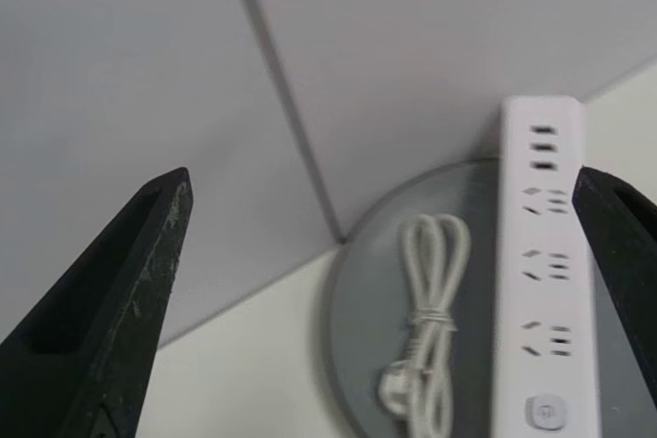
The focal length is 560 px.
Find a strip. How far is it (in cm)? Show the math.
Location: (545, 300)
Endpoints: (496, 295), (593, 295)
Size in pixels = 593 - 496 = 97 px
Actual size ≈ 5.0 cm
Depth = focal length × actual size / size in pixels = 560 × 5.0 / 97 = 28.9 cm
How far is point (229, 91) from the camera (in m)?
0.262
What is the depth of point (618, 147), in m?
0.406
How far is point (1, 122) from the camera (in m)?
0.218
